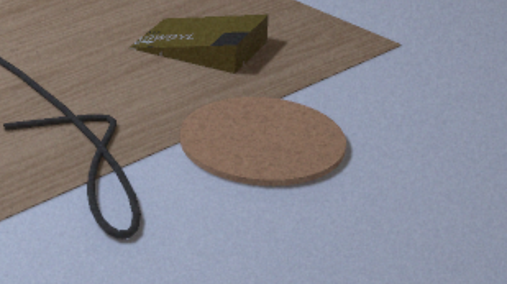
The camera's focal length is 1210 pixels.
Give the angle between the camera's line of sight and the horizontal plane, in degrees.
30
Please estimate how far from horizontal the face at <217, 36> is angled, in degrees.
15
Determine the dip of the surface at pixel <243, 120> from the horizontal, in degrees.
0
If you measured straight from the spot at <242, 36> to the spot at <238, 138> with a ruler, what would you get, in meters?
0.110
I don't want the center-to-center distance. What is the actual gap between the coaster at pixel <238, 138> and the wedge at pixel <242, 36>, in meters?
0.041
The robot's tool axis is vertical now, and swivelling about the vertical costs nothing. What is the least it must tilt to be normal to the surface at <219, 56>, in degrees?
90
